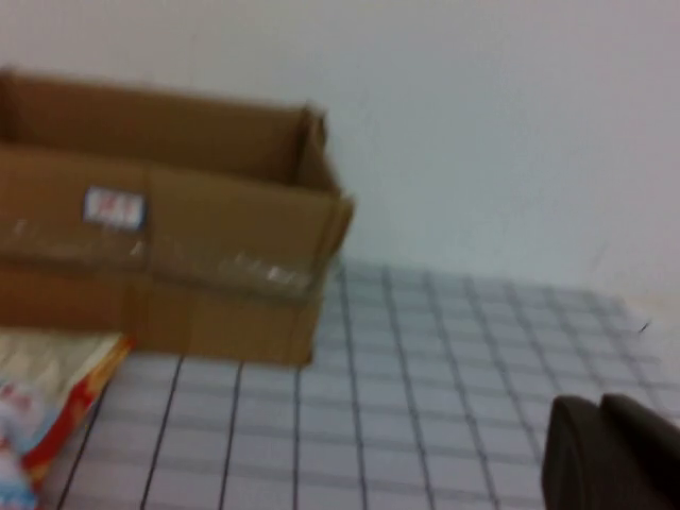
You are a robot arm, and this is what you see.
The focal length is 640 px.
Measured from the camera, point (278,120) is 23 in away.
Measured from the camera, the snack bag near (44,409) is 15 in away.
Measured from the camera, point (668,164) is 27 in away.
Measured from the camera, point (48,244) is 18 in away.
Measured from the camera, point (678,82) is 25 in away.
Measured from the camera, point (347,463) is 19 in away.
